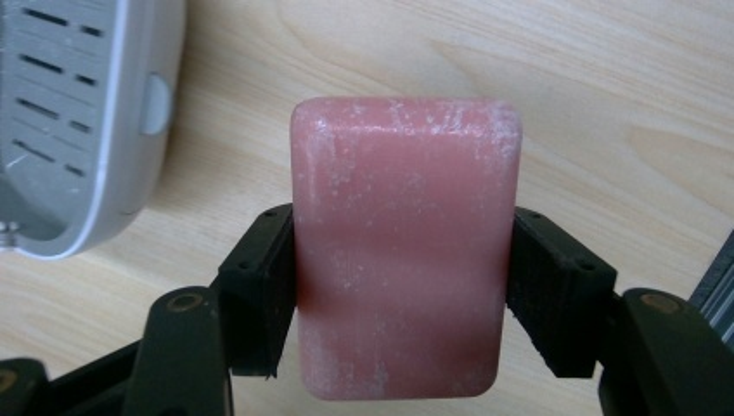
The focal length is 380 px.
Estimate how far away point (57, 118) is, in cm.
13.9
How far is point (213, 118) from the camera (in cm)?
16.8
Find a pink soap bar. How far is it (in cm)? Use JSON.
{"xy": [405, 162], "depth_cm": 7.4}
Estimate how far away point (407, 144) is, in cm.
7.3
